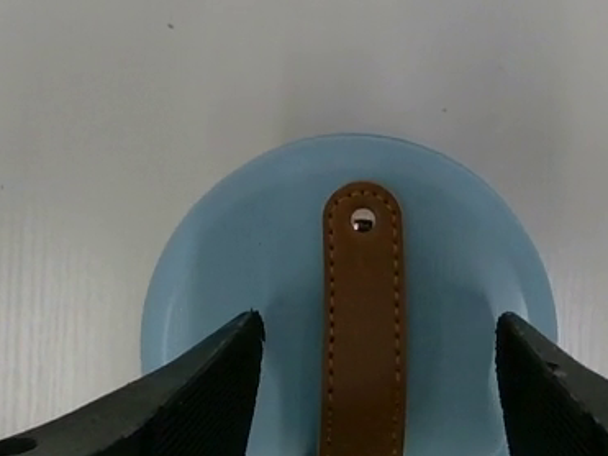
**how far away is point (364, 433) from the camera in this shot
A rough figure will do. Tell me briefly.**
It's 15 cm away.

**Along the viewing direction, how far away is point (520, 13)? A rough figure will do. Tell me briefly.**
It's 31 cm away.

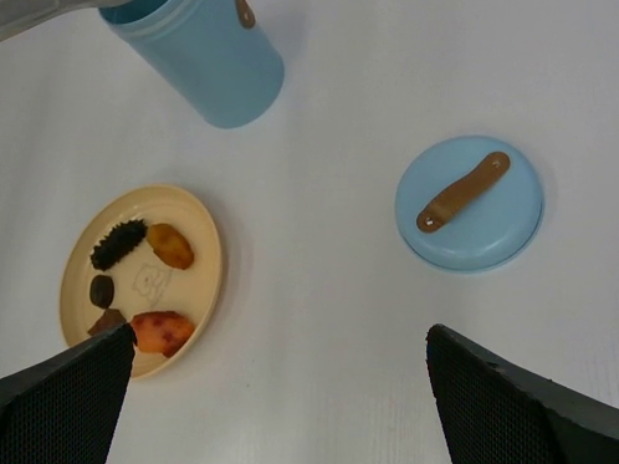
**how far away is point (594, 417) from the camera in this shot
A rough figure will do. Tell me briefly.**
It's 8 cm away.

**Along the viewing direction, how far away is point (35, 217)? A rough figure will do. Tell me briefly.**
It's 59 cm away.

